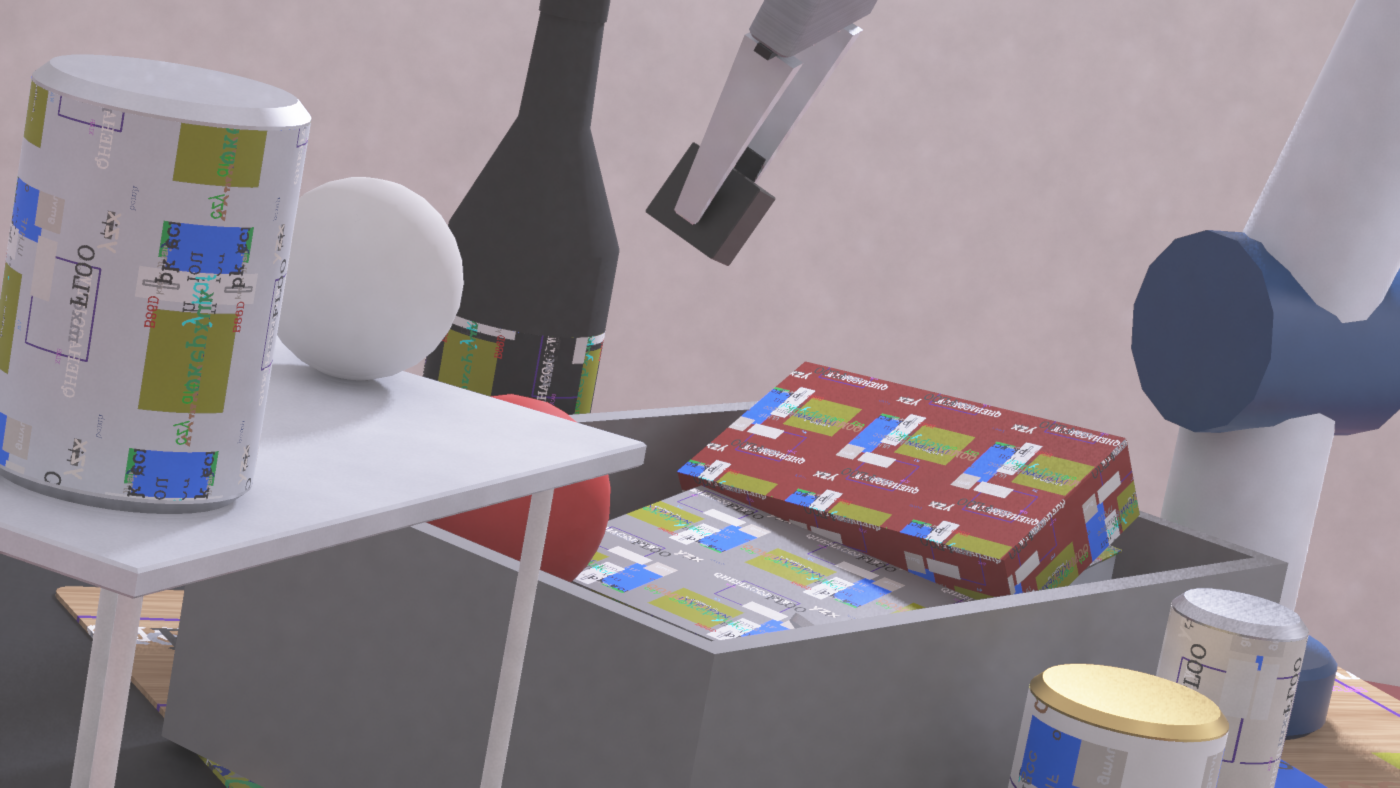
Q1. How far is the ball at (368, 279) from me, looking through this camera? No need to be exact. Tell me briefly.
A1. Roughly 1.1 m from the viewpoint.

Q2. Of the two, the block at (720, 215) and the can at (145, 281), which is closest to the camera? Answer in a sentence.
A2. The can is in front.

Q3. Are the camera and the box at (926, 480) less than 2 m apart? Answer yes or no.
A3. Yes

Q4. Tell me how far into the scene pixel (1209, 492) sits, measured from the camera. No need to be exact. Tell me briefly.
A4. 1.7 m from the camera.

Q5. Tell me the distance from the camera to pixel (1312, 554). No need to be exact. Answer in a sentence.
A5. It's roughly 4.3 m from the lens.

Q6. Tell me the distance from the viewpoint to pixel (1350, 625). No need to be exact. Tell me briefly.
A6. Approximately 4.4 m.

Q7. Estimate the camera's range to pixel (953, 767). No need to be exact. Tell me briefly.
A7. 1.3 m or so.

